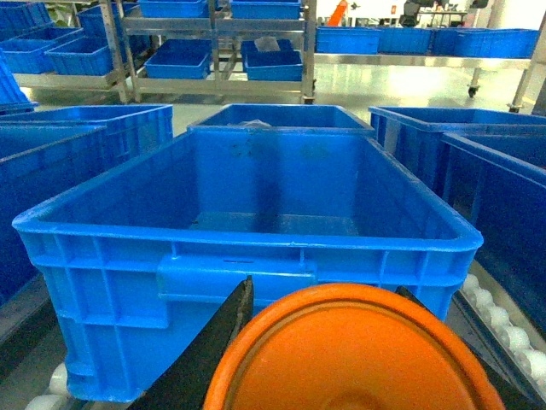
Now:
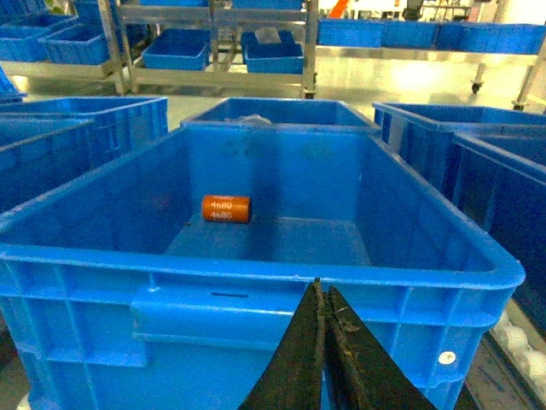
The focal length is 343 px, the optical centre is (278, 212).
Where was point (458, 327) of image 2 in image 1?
[430, 287]
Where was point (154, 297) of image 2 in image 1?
[176, 264]
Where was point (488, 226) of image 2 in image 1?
[474, 218]
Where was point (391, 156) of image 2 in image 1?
[381, 153]
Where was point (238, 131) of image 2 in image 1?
[241, 134]
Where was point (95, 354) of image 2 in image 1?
[124, 318]
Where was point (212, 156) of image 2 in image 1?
[217, 158]
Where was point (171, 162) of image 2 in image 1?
[179, 163]
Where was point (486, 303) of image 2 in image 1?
[453, 267]
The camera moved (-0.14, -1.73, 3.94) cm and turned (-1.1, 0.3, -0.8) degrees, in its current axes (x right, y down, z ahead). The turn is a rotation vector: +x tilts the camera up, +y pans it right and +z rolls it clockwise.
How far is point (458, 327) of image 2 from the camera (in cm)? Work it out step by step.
In image 1: (430, 287)
Lens distortion: small
With the camera's turn undone = (430, 287) rotated by (1.1, -0.3, 0.8) degrees = (426, 282)
Parallax in y = 282 - 327 = -45 px
Pixels from centre = 282 - 212 = 70 px
Depth = (focal length * move down - pixels from centre * move ahead) / parallax = (343 * (-1.73) - 70 * 3.94) / (-45) = (-593.39 - 275.8) / (-45) = -869.19 / (-45) = 19.3 cm
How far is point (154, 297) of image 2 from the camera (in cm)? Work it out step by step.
In image 1: (176, 264)
Lens distortion: small
With the camera's turn undone = (176, 264) rotated by (1.1, -0.3, 0.8) degrees = (174, 256)
Parallax in y = 256 - 297 = -41 px
Pixels from centre = 256 - 212 = 44 px
Depth = (focal length * move down - pixels from centre * move ahead) / parallax = (343 * (-1.73) - 44 * 3.94) / (-41) = (-593.39 - 173.36) / (-41) = -766.75 / (-41) = 18.7 cm
